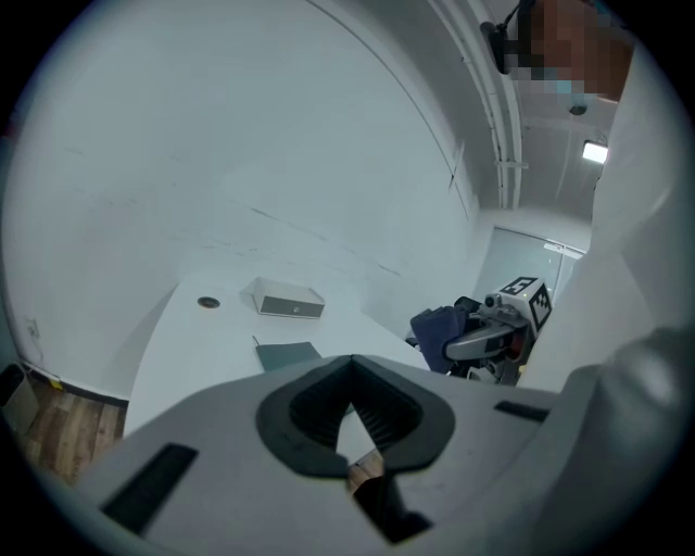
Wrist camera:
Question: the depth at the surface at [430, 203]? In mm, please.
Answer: 1233mm.

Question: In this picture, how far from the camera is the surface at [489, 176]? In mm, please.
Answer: 1973mm.

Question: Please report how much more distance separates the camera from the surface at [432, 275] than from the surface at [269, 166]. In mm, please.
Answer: 1101mm.

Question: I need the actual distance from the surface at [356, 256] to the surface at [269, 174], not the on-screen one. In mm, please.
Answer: 579mm.

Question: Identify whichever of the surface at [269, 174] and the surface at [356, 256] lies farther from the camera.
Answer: The surface at [356, 256].

